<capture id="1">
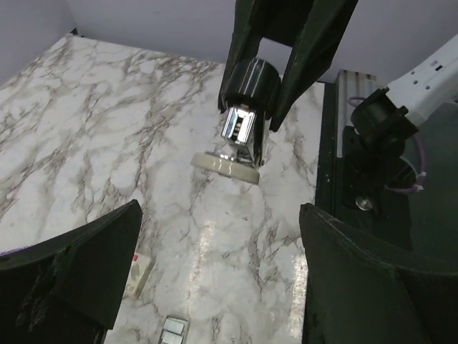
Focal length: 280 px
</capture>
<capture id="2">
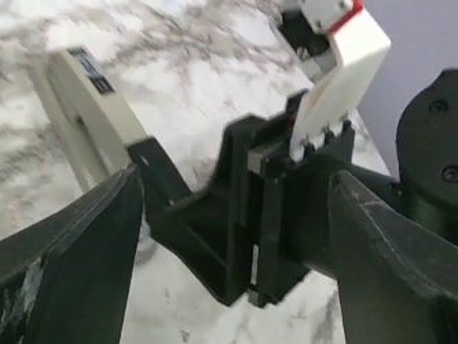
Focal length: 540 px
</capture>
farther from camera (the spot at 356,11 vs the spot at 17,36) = the spot at 17,36
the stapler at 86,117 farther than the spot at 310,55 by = 0.117 m
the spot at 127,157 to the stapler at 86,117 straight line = 0.043 m
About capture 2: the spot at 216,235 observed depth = 0.290 m
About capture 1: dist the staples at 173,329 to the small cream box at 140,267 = 0.092 m
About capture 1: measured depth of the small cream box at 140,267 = 0.384 m
